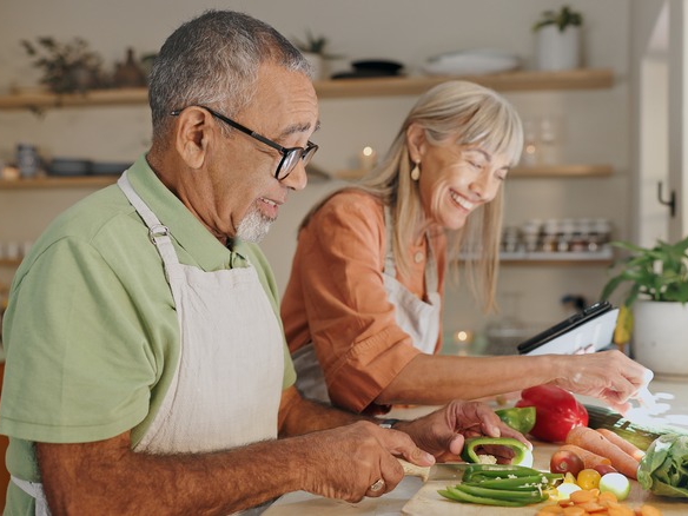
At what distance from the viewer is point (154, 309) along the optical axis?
1049mm

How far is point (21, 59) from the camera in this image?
4.51 m

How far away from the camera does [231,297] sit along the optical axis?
121 cm

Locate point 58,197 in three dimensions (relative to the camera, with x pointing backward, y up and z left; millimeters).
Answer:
(-4444, 317, 1491)

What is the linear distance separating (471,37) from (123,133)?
5.99 ft

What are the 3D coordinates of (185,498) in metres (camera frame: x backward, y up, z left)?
(-0.99, -0.28, 0.19)

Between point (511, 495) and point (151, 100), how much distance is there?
28.4 inches

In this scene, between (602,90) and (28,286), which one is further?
(602,90)

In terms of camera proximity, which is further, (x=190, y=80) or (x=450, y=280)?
(x=450, y=280)

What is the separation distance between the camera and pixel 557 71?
367cm

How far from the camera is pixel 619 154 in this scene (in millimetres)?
3830

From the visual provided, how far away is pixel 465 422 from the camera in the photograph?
1.30 meters

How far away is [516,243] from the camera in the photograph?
3754 millimetres

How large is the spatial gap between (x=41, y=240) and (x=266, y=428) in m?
0.45

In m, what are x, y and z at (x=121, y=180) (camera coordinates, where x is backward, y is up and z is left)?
(-1.18, 0.11, 0.31)

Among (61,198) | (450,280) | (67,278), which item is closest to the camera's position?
(67,278)

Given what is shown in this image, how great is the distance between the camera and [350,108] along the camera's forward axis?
4106mm

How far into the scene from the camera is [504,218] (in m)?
3.90

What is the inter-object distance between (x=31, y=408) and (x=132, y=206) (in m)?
0.31

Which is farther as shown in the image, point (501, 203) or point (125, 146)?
point (125, 146)

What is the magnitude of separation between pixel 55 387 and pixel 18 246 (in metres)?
3.68

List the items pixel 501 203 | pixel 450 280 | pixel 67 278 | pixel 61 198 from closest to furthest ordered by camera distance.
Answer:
pixel 67 278 < pixel 501 203 < pixel 450 280 < pixel 61 198

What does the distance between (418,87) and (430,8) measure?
439 millimetres
